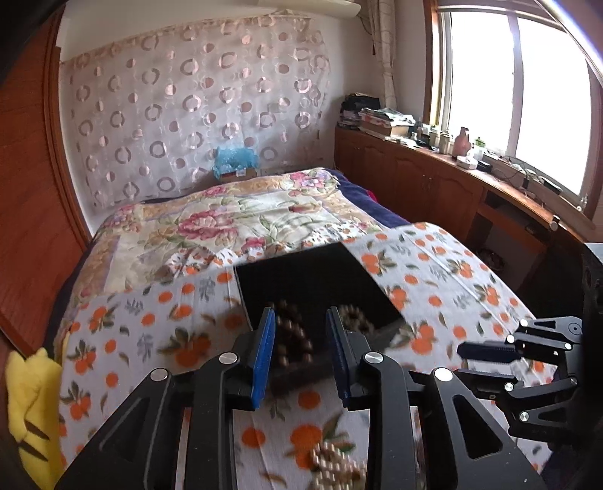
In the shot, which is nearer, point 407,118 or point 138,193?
point 407,118

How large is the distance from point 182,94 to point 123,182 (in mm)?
865

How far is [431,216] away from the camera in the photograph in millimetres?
1323

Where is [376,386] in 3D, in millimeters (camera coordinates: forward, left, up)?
(65, -25, -42)

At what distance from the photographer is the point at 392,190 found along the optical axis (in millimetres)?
1589

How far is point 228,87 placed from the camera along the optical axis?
1421 mm

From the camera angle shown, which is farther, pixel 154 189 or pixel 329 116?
pixel 329 116

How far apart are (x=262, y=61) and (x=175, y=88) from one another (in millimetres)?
729

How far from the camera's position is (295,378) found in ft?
0.55

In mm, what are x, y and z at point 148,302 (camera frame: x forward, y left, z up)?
(258, 205, -62)

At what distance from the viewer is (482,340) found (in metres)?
0.21

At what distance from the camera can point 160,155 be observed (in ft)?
4.90

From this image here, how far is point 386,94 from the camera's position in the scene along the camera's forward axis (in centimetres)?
156.2

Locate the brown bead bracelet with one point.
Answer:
(292, 339)

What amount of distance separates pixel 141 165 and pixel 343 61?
201.0 centimetres

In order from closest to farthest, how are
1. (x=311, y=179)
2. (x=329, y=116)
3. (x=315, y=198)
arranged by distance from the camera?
1. (x=315, y=198)
2. (x=311, y=179)
3. (x=329, y=116)

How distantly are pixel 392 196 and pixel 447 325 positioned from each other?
5.106 feet

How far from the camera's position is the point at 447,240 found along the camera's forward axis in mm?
381
